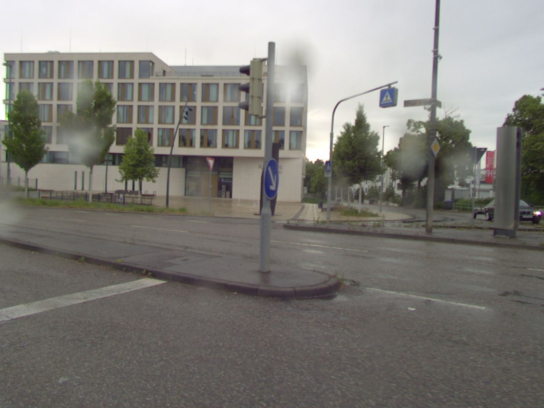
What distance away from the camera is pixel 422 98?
1342 cm

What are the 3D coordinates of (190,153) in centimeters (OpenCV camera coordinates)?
(-1200, -721, 6357)

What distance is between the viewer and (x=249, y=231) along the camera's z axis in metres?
13.6

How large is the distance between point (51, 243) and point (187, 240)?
307 centimetres

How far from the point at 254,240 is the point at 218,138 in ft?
175

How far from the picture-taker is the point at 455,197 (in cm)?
6972

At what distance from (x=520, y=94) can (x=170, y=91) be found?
44196 millimetres

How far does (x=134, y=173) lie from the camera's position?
40.9 metres

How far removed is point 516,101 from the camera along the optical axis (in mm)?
42587

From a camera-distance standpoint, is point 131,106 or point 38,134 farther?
point 131,106

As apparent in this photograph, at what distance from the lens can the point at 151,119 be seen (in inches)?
2532

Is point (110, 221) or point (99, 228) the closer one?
point (99, 228)

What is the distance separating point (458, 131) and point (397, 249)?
58.4 meters

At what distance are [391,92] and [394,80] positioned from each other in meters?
0.55

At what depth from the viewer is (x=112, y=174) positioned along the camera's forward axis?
65.5m

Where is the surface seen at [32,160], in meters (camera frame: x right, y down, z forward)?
(-17.43, -3.06, 31.05)

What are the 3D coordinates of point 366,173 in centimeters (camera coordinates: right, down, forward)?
(657, -208, 3124)

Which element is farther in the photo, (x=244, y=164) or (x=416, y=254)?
(x=244, y=164)

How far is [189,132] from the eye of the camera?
209 ft

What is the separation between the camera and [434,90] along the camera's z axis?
43.2 feet

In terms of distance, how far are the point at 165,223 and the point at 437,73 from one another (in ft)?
33.6

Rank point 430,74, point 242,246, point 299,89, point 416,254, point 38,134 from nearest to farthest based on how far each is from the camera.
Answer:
point 416,254
point 242,246
point 430,74
point 38,134
point 299,89

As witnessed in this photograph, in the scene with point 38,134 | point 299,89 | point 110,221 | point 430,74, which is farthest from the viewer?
point 299,89
